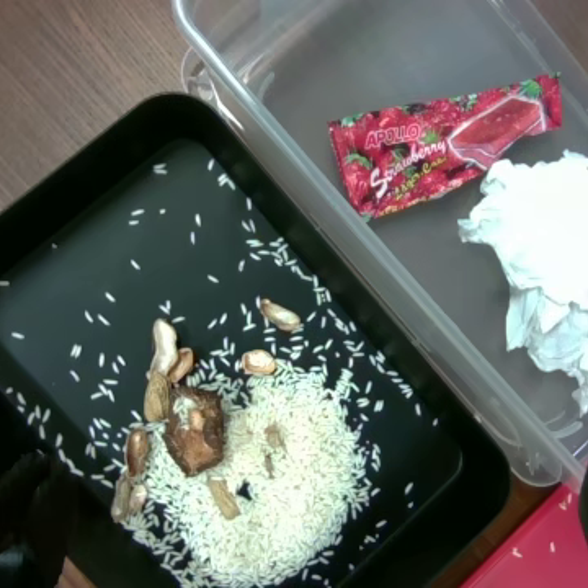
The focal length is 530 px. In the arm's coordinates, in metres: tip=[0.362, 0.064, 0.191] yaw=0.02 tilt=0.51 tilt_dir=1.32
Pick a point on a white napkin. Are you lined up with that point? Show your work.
White napkin: at (585, 270)
Going straight down, the gripper lands at: (272, 369)
Gap right in the picture ≈ 0.167 m
Gap up in the picture ≈ 0.056 m
Picture right, in the arm's axes = (cos(yaw), sin(yaw)) = (cos(0.02), sin(0.02)) = (1.000, 0.020)
Picture up, in the arm's axes = (-sin(yaw), cos(yaw)) = (-0.020, 1.000)
Move = gap right × picture right + gap up × picture up = 0.167 × (1.000, 0.020) + 0.056 × (-0.020, 1.000) = (0.166, 0.059) m
New position = tip + move = (0.362, 0.064) + (0.166, 0.059) = (0.528, 0.123) m
Distance to move = √(0.166² + 0.059²) = 0.176 m
Lined up (within 0.02 m)? 0.176 ≥ 0.02, so no
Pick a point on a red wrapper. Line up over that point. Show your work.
Red wrapper: at (445, 141)
Going straight down, the gripper lands at: (272, 369)
Gap right in the picture ≈ 0.094 m
Gap up in the picture ≈ 0.127 m
Picture right, in the arm's axes = (cos(yaw), sin(yaw)) = (cos(0.02), sin(0.02)) = (1.000, 0.020)
Picture up, in the arm's axes = (-sin(yaw), cos(yaw)) = (-0.020, 1.000)
Move = gap right × picture right + gap up × picture up = 0.094 × (1.000, 0.020) + 0.127 × (-0.020, 1.000) = (0.091, 0.129) m
New position = tip + move = (0.362, 0.064) + (0.091, 0.129) = (0.453, 0.193) m
Distance to move = √(0.091² + 0.129²) = 0.158 m
Lined up already (within 0.02 m)? 0.158 ≥ 0.02, so no
